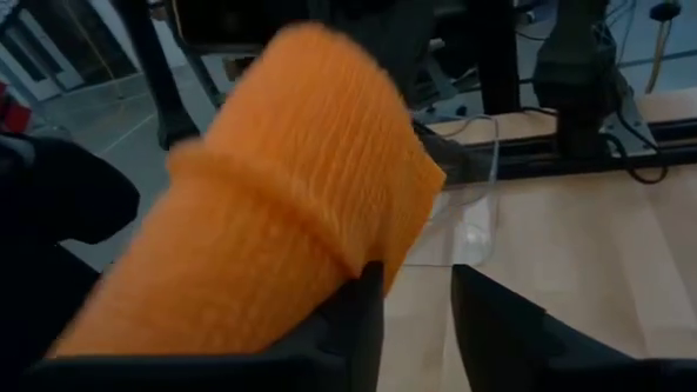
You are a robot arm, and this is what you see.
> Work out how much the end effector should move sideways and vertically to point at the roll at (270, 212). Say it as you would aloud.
left three centimetres / up three centimetres
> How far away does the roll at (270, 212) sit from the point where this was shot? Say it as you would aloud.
seven centimetres
